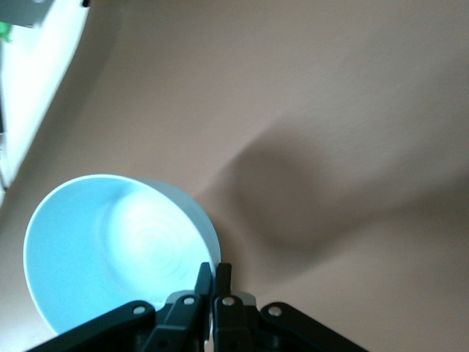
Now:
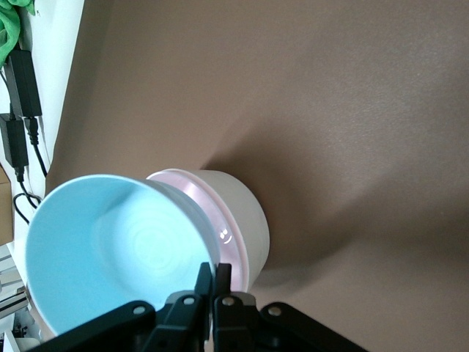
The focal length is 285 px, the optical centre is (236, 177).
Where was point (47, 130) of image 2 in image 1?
[9, 149]
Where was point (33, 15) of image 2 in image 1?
[7, 42]
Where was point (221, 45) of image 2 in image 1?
[193, 137]
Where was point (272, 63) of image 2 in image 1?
[229, 162]
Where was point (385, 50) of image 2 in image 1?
[301, 177]
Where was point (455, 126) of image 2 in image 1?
[335, 232]
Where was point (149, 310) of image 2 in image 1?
on the gripper
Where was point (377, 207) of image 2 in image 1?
[290, 270]
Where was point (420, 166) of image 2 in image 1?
[316, 250]
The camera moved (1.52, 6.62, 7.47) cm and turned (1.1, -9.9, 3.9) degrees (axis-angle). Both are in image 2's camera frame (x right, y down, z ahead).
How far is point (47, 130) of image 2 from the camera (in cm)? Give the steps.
Match in image 1: (9, 149)
Lens distortion: small
With the camera's turn undone = (9, 149) rotated by (-1.1, 9.9, -3.9) degrees = (80, 170)
Shift in y = 170 - 130 = 40 px
Pixels from centre = 170 - 177 = -7 px
Depth = (focal length * move down - pixels from centre * move ahead) / shift = (285 * 6.62 - (-7) * 7.47) / 40 = (1886.7 - (-52.29)) / 40 = 1938.99 / 40 = 48.5 cm
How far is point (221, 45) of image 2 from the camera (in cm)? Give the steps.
Match in image 1: (193, 137)
Lens distortion: small
With the camera's turn undone = (193, 137) rotated by (-1.1, 9.9, -3.9) degrees = (240, 144)
Shift in y = 144 - 45 = 99 px
Pixels from centre = 144 - 177 = -33 px
Depth = (focal length * move down - pixels from centre * move ahead) / shift = (285 * 6.62 - (-33) * 7.47) / 99 = (1886.7 - (-246.51)) / 99 = 2133.21 / 99 = 21.5 cm
